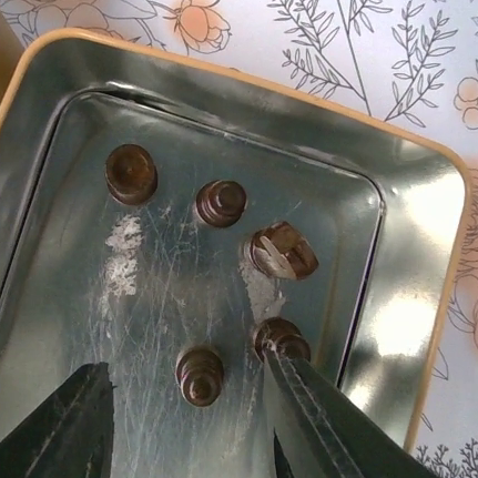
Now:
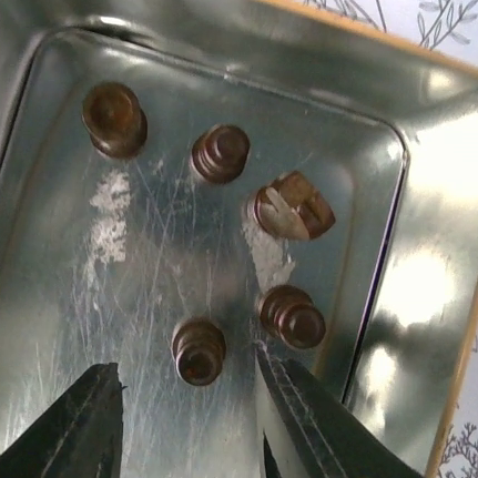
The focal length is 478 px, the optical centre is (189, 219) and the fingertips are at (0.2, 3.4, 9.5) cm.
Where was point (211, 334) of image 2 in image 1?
[211, 361]
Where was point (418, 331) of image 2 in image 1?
[390, 359]
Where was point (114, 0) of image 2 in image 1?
[132, 74]
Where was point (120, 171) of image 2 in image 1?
[132, 215]
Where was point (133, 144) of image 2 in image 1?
[146, 194]
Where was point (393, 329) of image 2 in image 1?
[370, 358]
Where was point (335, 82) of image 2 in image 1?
[320, 143]
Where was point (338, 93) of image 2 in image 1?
[323, 151]
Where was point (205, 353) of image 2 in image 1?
[206, 377]
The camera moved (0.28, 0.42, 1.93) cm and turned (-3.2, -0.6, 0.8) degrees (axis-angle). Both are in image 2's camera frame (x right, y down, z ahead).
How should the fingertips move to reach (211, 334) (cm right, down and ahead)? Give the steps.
Match in image 1: (211, 361)
Lens distortion: small
Without the rotation = (211, 361) rotated by (3.2, 0.6, -0.8) degrees = (217, 332)
Parallax in x = 217 - 211 = 6 px, too small to triangulate
Depth by eye ≈ 13.3 cm
Right of the camera = (x - centre x) · depth / focal length = (211 - 189) · 13.3 / 478 = 0.6 cm
Down from the camera = (y - centre y) · depth / focal length = (334 - 219) · 13.3 / 478 = 3.2 cm
Offset = (right, down, depth) - fingertips = (0.6, 3.2, 13.3) - (0.2, 3.4, 9.5) = (0.4, -0.2, 3.8) cm
Would the fingertips close on that exact spot? no
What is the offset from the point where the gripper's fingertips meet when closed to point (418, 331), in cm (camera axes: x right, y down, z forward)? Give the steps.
Match in image 1: (390, 359)
Lens distortion: small
Without the rotation = (390, 359) rotated by (3.2, 0.6, -0.8) degrees = (395, 328)
Parallax in x = 395 - 418 = -23 px
Pixels from centre = 395 - 189 = 206 px
Depth = (focal length · move right - pixels from centre · move ahead) / parallax = (478 · 0.28 - 206 · 1.93) / (-23) = (133.84 - 397.58) / (-23) = -263.74 / (-23) = 11.5 cm
Right of the camera = (x - centre x) · depth / focal length = (418 - 189) · 11.5 / 478 = 5.5 cm
Down from the camera = (y - centre y) · depth / focal length = (331 - 219) · 11.5 / 478 = 2.7 cm
Offset = (right, down, depth) - fingertips = (5.5, 2.7, 11.5) - (0.2, 3.4, 9.5) = (5.3, -0.7, 2.0) cm
Would the fingertips close on that exact spot? no
